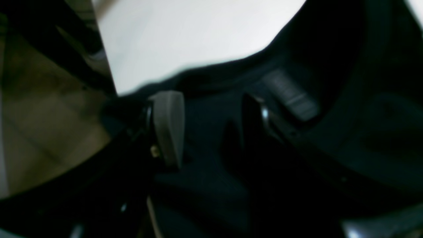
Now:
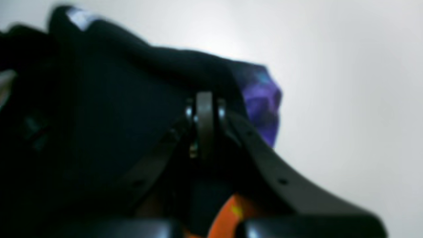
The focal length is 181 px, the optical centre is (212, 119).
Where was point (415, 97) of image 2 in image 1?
out of view
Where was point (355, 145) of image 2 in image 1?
out of view
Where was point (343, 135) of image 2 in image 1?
out of view
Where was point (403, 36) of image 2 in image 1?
out of view
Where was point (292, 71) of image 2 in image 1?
out of view
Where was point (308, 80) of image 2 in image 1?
out of view
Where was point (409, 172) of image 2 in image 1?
out of view
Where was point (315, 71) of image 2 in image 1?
out of view
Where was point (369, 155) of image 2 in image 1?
out of view
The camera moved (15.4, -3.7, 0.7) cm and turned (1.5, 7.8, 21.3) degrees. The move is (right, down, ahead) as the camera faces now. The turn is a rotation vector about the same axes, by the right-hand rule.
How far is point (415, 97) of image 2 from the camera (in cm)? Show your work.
Match in image 1: out of view, so can't triangulate
Depth ≈ 16.6 cm
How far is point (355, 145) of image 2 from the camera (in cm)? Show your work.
Match in image 1: out of view, so can't triangulate
Depth ≈ 15.6 cm
